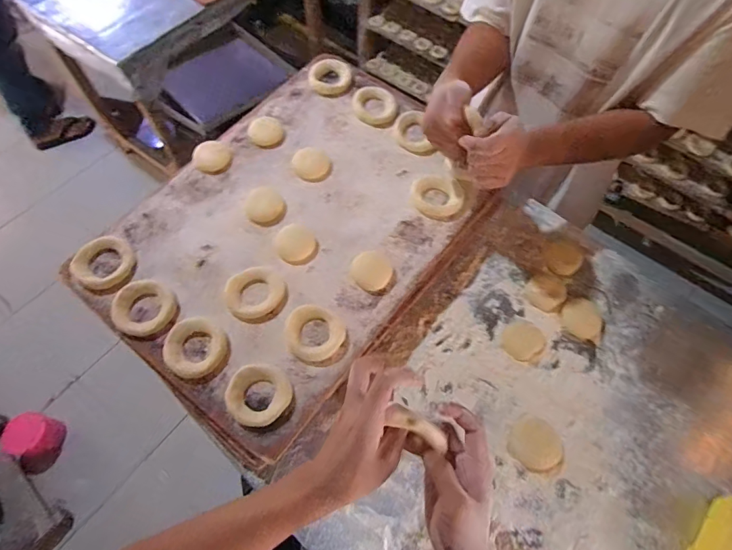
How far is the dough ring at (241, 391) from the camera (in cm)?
51.9
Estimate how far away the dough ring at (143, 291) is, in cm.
57.8
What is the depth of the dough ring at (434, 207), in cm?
65.7
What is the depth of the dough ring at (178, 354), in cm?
54.9
